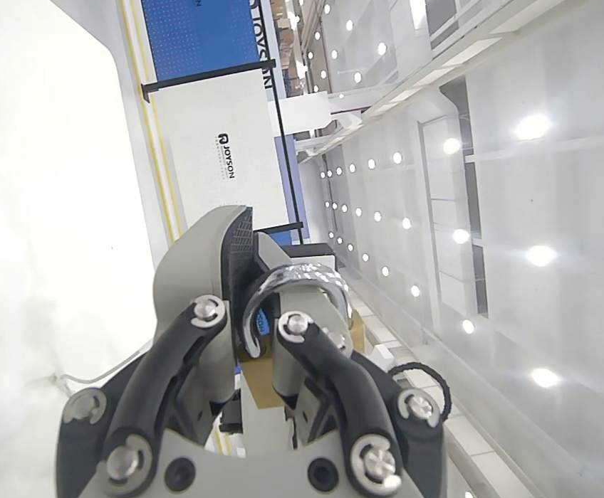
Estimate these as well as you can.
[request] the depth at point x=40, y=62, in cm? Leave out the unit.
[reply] 31.6
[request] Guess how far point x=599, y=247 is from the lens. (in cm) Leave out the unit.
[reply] 623.8
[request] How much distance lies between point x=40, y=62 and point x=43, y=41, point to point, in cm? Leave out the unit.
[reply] 3.2
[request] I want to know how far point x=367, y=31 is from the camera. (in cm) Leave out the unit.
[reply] 835.1
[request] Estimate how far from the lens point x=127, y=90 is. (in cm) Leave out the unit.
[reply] 243.1
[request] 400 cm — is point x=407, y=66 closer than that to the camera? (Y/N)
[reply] N
